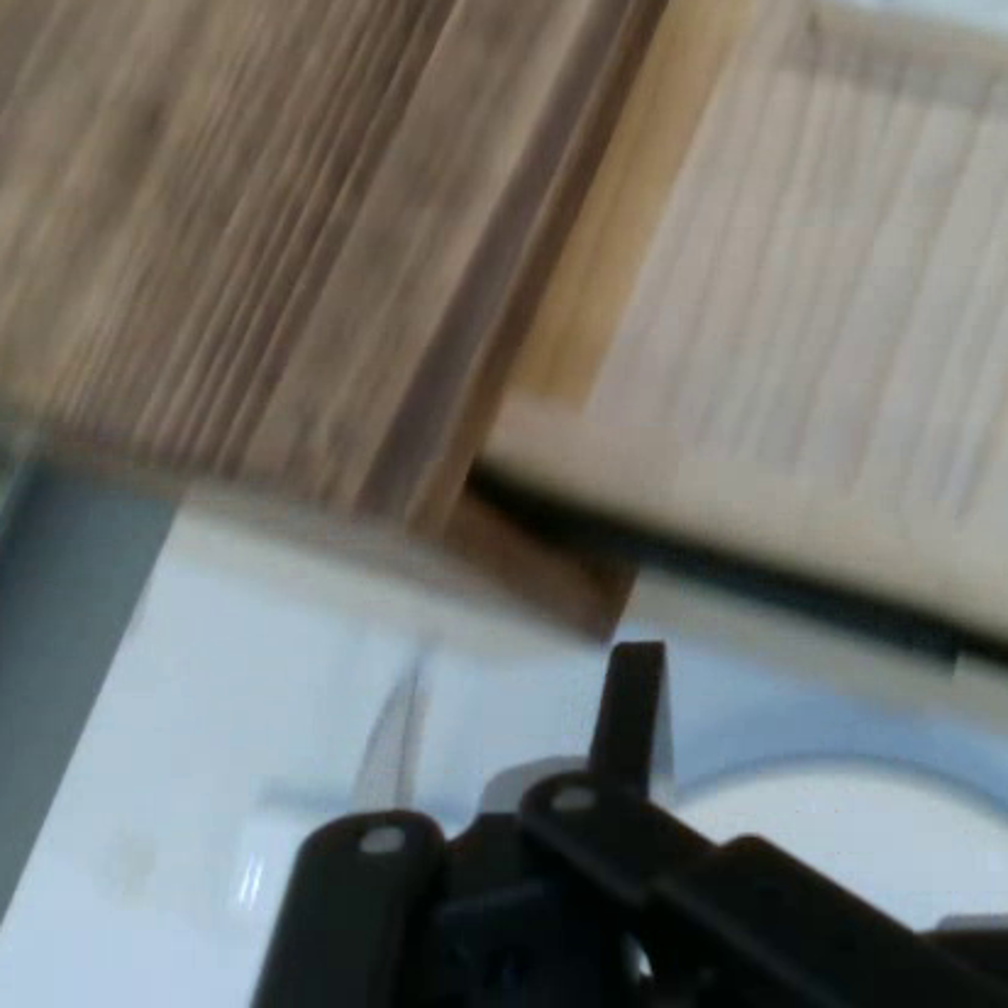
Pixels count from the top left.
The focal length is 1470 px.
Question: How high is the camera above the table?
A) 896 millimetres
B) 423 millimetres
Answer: B

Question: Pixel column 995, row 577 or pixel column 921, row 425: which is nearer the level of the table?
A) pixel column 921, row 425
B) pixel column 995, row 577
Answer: A

